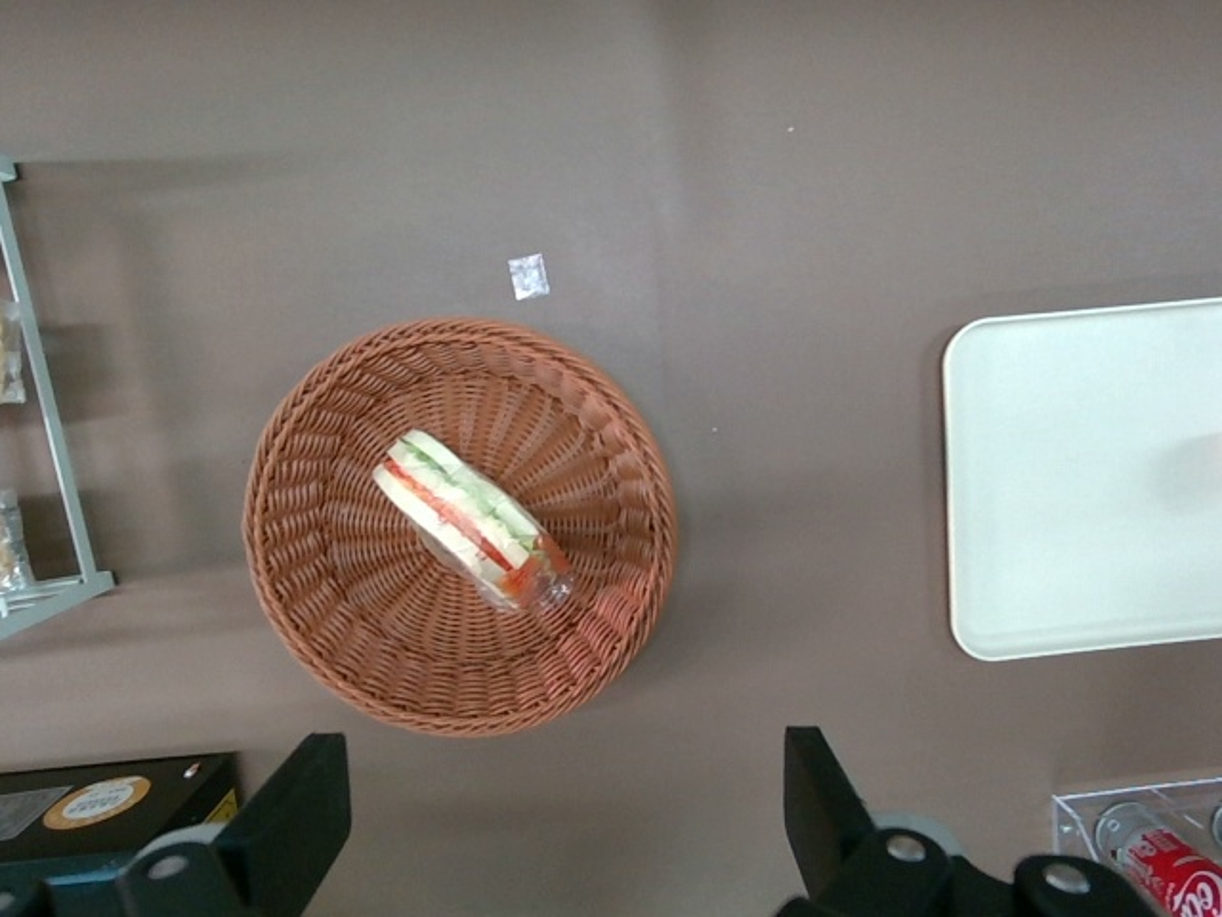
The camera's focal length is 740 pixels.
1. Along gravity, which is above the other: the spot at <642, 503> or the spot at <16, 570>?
spot at <16, 570>
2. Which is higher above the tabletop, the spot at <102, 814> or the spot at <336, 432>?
spot at <102, 814>
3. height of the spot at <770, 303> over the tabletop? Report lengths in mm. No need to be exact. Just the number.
0
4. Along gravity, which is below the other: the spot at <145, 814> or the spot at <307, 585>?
spot at <307, 585>
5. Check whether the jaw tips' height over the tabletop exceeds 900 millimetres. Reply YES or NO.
NO
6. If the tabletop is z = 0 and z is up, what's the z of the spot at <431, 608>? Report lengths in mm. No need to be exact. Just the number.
15
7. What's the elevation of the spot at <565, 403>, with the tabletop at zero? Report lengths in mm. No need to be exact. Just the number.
16
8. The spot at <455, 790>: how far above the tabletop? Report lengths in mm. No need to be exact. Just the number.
0
